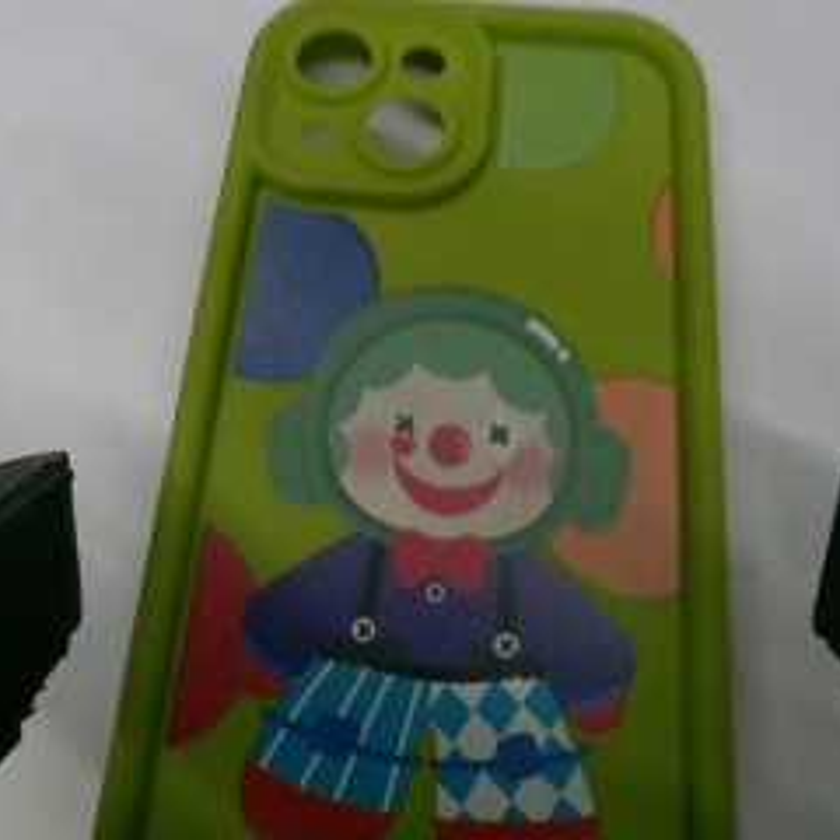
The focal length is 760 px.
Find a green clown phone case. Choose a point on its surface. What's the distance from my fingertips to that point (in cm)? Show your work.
Where the fingertips would meet: pixel (431, 464), depth ≈ 11.2 cm
Green clown phone case: pixel (428, 666), depth ≈ 9.6 cm
Forward = object depth - fingertip depth = 9.6 - 11.2 = -1.6 cm
Right of the fingertips ≈ -0.2 cm
Down from the fingertips ≈ 2.5 cm
Straight-line distance = sqrt(forward^2 + right^2 + down^2) = sqrt((-1.6)^2 + (-0.2)^2 + 2.5^2) = 3.0 cm
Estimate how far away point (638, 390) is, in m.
0.107
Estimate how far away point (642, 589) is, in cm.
9.9
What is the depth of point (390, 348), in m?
0.110
